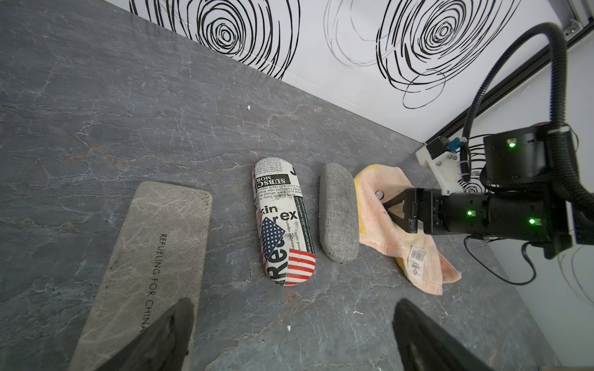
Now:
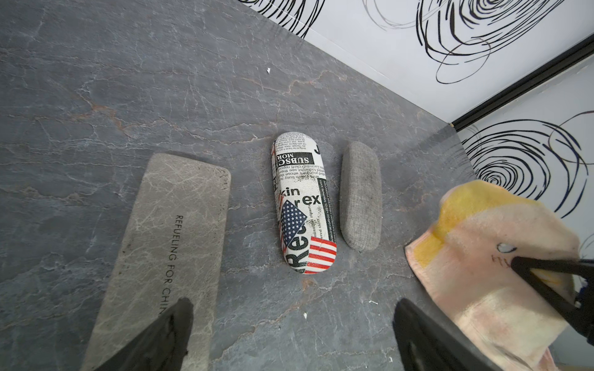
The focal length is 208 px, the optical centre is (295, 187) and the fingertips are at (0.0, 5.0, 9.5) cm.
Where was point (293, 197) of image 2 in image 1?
[271, 214]
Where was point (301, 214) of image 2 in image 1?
[280, 229]
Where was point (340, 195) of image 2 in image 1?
[319, 212]
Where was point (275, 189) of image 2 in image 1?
[256, 209]
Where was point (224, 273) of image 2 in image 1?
[207, 289]
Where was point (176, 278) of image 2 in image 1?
[159, 290]
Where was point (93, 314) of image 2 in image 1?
[78, 331]
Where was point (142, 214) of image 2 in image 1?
[129, 234]
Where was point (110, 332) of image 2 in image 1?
[95, 342]
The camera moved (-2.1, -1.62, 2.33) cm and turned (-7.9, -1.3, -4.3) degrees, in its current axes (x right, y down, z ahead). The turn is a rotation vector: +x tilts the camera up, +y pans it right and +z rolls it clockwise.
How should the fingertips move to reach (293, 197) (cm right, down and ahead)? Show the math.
Match in image 1: (271, 214)
Lens distortion: small
Without the rotation = (271, 214) rotated by (7.9, 1.3, 4.3) degrees = (275, 183)
Shift in x = 275 - 293 = -18 px
Pixels from centre = 275 - 295 = -20 px
Depth = (focal length * move right - pixels from centre * move ahead) / shift = (208 * (-2.1) - (-20) * 2.33) / (-18) = (-436.8 - (-46.6)) / (-18) = -390.2 / (-18) = 21.7 cm
Right of the camera = (x - centre x) * depth / focal length = (293 - 295) * 21.7 / 208 = -0.2 cm
Down from the camera = (y - centre y) * depth / focal length = (197 - 187) * 21.7 / 208 = 1.0 cm
Offset = (right, down, depth) - fingertips = (-0.2, 1.0, 21.7) - (0.0, 5.0, 9.5) = (-0.2, -4.0, 12.2) cm
If I closed now, would that point be between the fingertips? no
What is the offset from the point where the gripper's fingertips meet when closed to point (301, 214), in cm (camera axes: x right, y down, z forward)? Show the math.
Match in image 1: (280, 229)
Lens distortion: small
Without the rotation = (280, 229) rotated by (7.9, 1.3, 4.3) degrees = (283, 199)
Shift in x = 283 - 301 = -18 px
Pixels from centre = 283 - 295 = -12 px
Depth = (focal length * move right - pixels from centre * move ahead) / shift = (208 * (-2.1) - (-12) * 2.33) / (-18) = (-436.8 - (-27.96)) / (-18) = -408.84 / (-18) = 22.7 cm
Right of the camera ≈ 0.7 cm
Down from the camera ≈ 2.7 cm
Offset = (right, down, depth) - fingertips = (0.7, 2.7, 22.7) - (0.0, 5.0, 9.5) = (0.7, -2.3, 13.2) cm
If I closed now, would that point be between the fingertips? no
